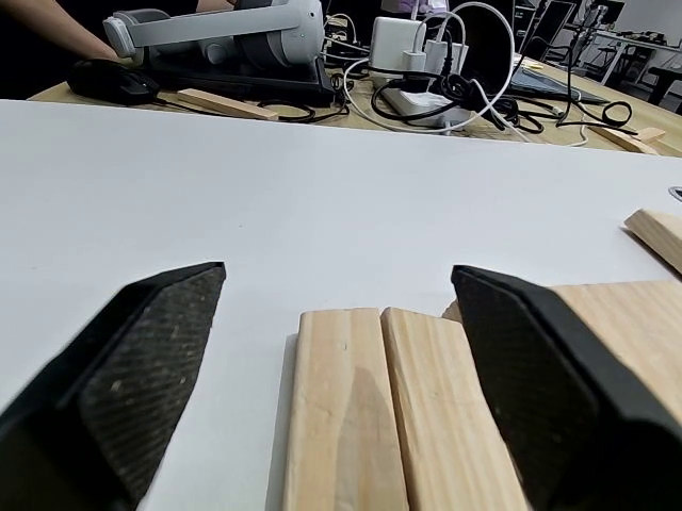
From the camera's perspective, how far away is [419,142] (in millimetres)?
367

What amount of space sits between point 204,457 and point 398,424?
0.228ft

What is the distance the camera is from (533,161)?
367 millimetres

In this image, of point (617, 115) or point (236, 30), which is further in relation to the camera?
point (617, 115)

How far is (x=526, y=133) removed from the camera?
478mm

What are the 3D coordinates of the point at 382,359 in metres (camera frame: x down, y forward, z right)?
(0.037, 0.125, 0.017)

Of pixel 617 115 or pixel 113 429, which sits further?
pixel 617 115

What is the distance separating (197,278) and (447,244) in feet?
0.611

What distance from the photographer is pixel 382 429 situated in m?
0.106

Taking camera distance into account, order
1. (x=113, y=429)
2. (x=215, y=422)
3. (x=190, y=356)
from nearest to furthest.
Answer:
(x=113, y=429) < (x=190, y=356) < (x=215, y=422)

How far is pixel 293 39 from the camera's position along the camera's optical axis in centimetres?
42.2

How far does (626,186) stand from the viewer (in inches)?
13.61

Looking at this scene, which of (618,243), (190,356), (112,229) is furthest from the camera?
(618,243)

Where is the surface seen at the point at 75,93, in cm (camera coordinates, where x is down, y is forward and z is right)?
(-20.1, 37.7, -31.0)

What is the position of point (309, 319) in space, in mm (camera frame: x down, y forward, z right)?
(24, 136, -12)

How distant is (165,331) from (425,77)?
0.493 metres

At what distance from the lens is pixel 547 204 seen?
0.954ft

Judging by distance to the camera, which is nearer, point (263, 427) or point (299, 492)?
point (299, 492)

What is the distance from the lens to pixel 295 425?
10.4 centimetres

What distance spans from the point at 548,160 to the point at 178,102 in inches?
17.34

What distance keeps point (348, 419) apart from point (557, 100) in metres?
0.816

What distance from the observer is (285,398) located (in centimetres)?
13.3

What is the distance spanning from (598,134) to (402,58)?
340 millimetres
